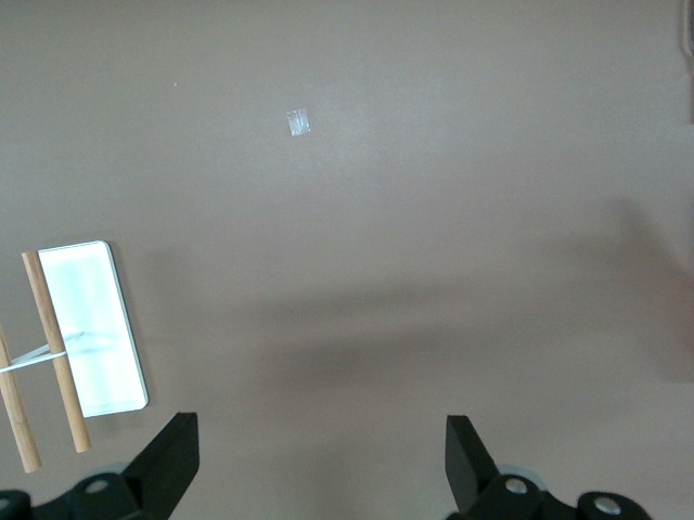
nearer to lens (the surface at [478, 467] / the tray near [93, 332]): the surface at [478, 467]
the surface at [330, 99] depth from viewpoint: 21.0 in
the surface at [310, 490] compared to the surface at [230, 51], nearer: the surface at [230, 51]
